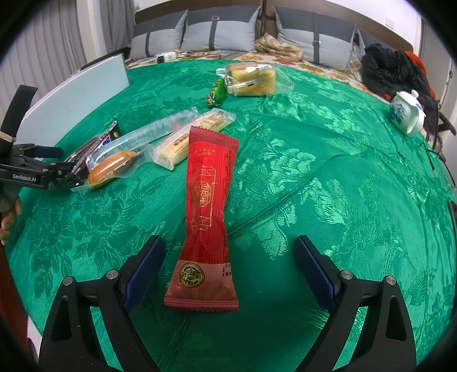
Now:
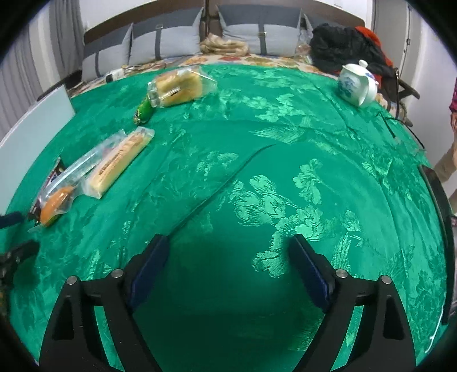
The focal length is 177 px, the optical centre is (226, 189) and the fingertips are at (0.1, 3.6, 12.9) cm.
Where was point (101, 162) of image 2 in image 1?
[171, 134]
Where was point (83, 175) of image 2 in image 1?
[148, 144]
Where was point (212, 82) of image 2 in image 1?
[287, 83]
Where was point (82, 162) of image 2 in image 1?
[148, 129]
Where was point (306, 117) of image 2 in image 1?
[365, 135]
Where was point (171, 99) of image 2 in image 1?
[246, 89]
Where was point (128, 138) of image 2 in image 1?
[206, 116]
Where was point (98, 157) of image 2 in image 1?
[167, 129]
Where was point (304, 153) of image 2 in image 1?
[366, 168]
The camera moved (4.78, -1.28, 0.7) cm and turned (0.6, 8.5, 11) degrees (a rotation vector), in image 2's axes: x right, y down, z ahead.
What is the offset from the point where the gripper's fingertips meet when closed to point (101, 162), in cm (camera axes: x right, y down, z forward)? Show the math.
In image 1: (171, 134)
Lens distortion: too large to triangulate
Estimated depth ≈ 15.7 cm
Right of the camera ≈ -13.8 cm
Down from the camera ≈ -3.0 cm
Offset = (right, down, depth) - fingertips = (-13.8, -3.0, 15.7) - (0.1, 3.6, 12.9) = (-13.9, -6.6, 2.8) cm
Between the fingers? no
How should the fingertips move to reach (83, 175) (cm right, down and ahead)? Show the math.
In image 1: (148, 144)
Lens distortion: too large to triangulate
Estimated depth ≈ 15.1 cm
Right of the camera ≈ -16.1 cm
Down from the camera ≈ -1.6 cm
Offset = (right, down, depth) - fingertips = (-16.1, -1.6, 15.1) - (0.1, 3.6, 12.9) = (-16.2, -5.2, 2.2) cm
Between the fingers? no
